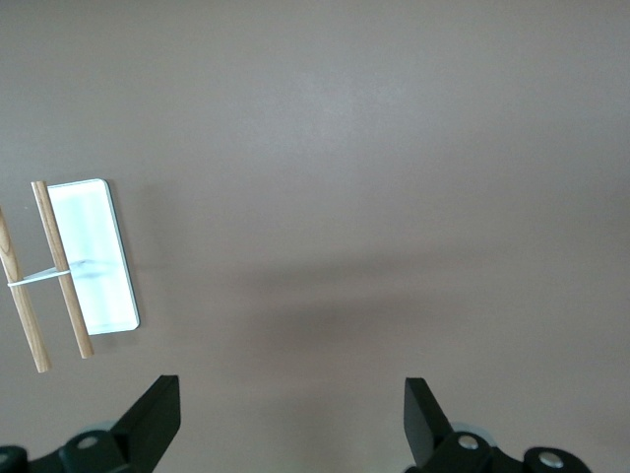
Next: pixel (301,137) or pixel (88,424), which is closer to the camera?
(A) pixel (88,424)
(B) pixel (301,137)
(B) pixel (301,137)
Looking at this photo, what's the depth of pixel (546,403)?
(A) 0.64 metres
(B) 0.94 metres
(A) 0.64 metres
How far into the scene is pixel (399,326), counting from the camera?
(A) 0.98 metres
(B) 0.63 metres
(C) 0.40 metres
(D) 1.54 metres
(B) 0.63 metres
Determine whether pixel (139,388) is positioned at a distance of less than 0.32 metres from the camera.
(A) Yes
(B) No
(B) No
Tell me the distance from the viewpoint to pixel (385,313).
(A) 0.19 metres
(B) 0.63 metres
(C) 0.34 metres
(B) 0.63 metres
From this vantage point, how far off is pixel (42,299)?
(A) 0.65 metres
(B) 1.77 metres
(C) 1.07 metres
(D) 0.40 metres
(A) 0.65 metres
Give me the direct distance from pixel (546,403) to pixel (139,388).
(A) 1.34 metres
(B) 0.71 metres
(B) 0.71 metres
